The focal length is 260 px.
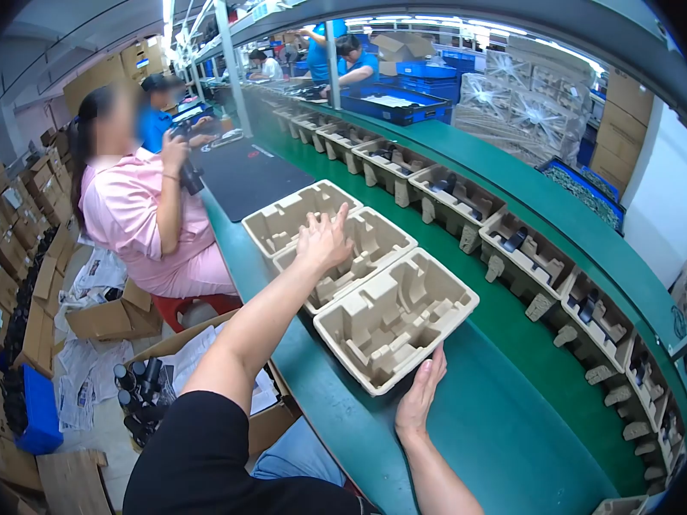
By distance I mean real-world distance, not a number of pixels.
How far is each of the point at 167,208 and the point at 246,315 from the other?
0.519 meters

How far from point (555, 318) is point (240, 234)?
0.785 meters

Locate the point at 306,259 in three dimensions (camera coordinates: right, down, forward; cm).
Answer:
(-5.7, 0.3, 40.2)

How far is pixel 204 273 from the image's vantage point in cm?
81.2

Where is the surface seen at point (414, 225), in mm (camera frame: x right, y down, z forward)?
(190, -86, 682)

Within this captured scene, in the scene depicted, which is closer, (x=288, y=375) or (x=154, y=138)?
(x=288, y=375)

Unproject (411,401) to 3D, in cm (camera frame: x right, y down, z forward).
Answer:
(9.2, 18.9, 30.2)

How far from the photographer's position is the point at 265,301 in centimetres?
33.7

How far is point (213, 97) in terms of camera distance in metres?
2.219

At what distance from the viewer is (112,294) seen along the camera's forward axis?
108.6 centimetres

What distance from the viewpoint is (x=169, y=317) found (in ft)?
3.129

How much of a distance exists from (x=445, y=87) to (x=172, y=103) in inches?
100.51

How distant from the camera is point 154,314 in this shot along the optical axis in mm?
1259

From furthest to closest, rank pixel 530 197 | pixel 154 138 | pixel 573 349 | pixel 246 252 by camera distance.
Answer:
pixel 154 138 > pixel 530 197 > pixel 246 252 > pixel 573 349

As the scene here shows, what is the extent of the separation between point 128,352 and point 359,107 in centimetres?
195.5

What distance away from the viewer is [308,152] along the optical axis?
103.9 centimetres

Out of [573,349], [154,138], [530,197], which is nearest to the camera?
[573,349]

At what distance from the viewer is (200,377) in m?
0.243

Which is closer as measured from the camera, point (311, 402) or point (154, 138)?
point (311, 402)

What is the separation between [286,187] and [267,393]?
672 millimetres

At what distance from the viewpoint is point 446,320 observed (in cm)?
36.0

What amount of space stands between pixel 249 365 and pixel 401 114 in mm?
1195

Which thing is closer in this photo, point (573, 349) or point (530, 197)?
point (573, 349)
